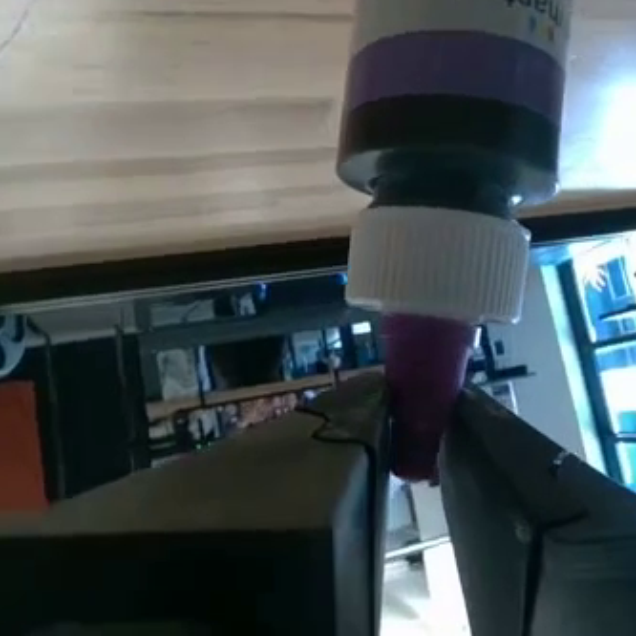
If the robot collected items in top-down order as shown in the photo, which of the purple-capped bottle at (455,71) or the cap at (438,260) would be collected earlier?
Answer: the purple-capped bottle
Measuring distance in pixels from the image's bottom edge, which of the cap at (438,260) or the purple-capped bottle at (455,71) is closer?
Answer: the cap
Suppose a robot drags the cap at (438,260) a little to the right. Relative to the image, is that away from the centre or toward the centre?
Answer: away from the centre
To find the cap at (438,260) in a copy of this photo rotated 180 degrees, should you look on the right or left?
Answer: left
